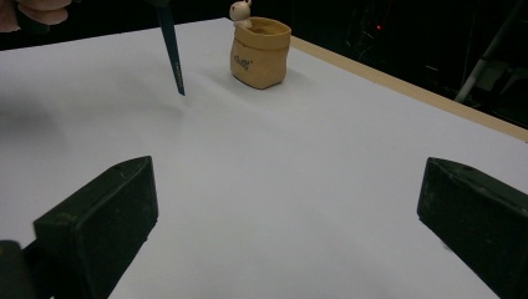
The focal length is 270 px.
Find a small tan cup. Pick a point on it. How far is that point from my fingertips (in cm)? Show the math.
Where the fingertips would meet: pixel (284, 165), depth ≈ 11.2 cm
Small tan cup: pixel (260, 41), depth ≈ 33.8 cm
Forward = object depth − fingertip depth = 33.8 − 11.2 = 22.6 cm
Right of the fingertips ≈ -1.2 cm
Down from the fingertips ≈ -14.1 cm
Distance = √(forward² + right² + down²) = √(22.6² + (-1.2)² + (-14.1)²) = 26.7 cm
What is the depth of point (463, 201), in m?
0.074
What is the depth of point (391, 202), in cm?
23.9
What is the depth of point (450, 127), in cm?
33.8
